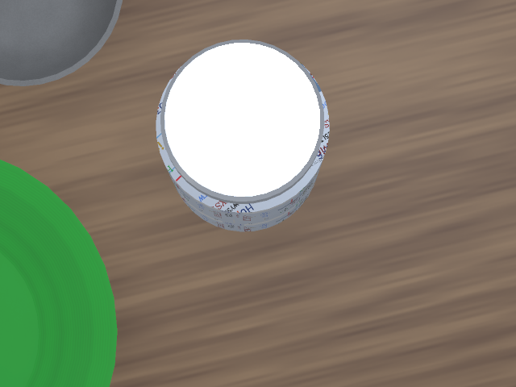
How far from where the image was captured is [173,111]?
65.7cm

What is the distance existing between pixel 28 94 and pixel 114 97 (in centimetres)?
4.6

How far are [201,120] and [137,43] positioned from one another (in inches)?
6.01

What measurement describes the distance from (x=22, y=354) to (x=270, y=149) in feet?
0.67

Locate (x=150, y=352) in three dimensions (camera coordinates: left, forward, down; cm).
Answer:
(5.7, 77.7, 8.4)

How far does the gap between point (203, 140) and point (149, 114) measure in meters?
0.14

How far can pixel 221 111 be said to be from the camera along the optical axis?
2.155 feet

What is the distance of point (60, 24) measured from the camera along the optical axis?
79.2 cm

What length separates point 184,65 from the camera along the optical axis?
2.165 feet

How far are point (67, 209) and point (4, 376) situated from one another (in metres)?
0.09

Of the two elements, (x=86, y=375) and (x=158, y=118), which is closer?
(x=158, y=118)

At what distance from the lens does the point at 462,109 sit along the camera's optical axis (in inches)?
31.16

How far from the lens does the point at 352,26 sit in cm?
79.6

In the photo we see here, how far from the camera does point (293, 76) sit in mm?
659

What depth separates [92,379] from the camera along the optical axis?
75.9 centimetres

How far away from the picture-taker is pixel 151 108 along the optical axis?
2.596 feet

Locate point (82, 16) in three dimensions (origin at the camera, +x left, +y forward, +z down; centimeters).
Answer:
(9.5, 79.1, -9.5)

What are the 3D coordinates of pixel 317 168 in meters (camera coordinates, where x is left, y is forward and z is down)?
(-0.027, 0.674, -0.011)

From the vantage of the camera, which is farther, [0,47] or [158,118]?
[0,47]

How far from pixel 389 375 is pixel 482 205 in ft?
0.34
